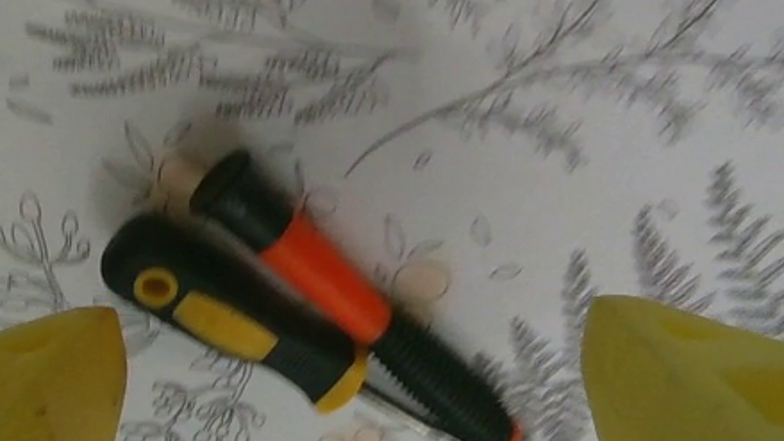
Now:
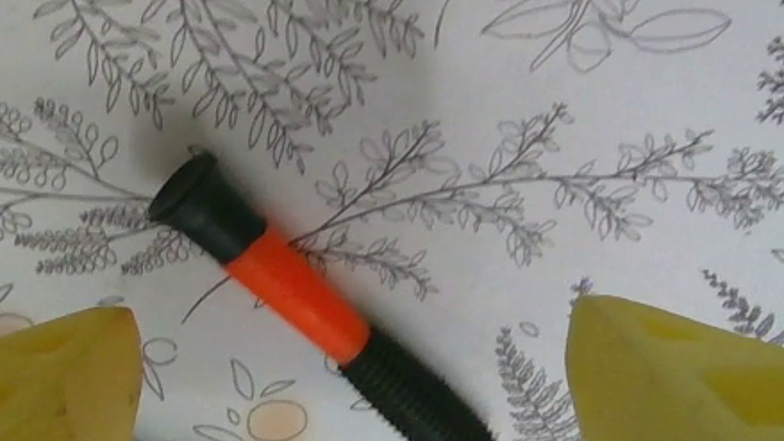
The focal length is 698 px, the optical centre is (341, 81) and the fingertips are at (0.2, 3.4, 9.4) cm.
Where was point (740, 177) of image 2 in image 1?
out of view
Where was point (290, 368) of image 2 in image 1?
[438, 233]
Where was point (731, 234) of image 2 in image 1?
out of view
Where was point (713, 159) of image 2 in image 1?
out of view
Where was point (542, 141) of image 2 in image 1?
[702, 21]
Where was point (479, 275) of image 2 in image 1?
[628, 151]
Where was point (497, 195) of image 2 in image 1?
[654, 71]
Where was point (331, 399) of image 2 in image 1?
[473, 266]
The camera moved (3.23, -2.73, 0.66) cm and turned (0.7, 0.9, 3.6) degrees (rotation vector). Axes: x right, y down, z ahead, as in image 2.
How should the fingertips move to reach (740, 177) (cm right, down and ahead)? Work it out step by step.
Match in image 1: out of view, so can't triangulate
Depth by eye ≈ 14.7 cm
Right of the camera = (x - centre x) · depth / focal length = (740 - 341) · 14.7 / 698 = 8.4 cm
Down from the camera = (y - centre y) · depth / focal length = (177 - 81) · 14.7 / 698 = 2.0 cm
From the fingertips = (right, down, depth) - fingertips = (8.4, 2.0, 14.7) - (0.2, 3.4, 9.4) = (8.2, -1.4, 5.3) cm
If I closed now, would that point be between the fingertips? no
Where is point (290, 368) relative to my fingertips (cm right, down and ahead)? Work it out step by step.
Match in image 1: (438, 233)
Lens distortion: small
Without the rotation = (438, 233) rotated by (-0.7, -0.9, -3.6) degrees = (437, 236)
Shift in x = 437 - 290 = 147 px
Pixels from centre = 437 - 341 = 96 px
Depth = (focal length · move right - pixels from centre · move ahead) / shift = (698 · 3.23 - 96 · 0.66) / 147 = (2254.54 - 63.36) / 147 = 2191.18 / 147 = 14.9 cm
Right of the camera = (x - centre x) · depth / focal length = (290 - 341) · 14.9 / 698 = -1.1 cm
Down from the camera = (y - centre y) · depth / focal length = (368 - 81) · 14.9 / 698 = 6.1 cm
From the fingertips = (right, down, depth) - fingertips = (-1.1, 6.1, 14.9) - (0.2, 3.4, 9.4) = (-1.3, 2.7, 5.5) cm
If I closed now, would that point be between the fingertips? no
